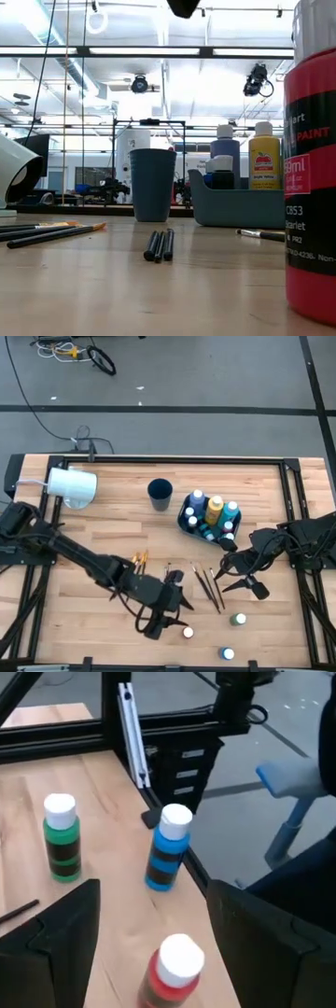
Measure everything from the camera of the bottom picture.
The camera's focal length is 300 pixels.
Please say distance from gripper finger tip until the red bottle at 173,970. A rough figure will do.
3 in away.
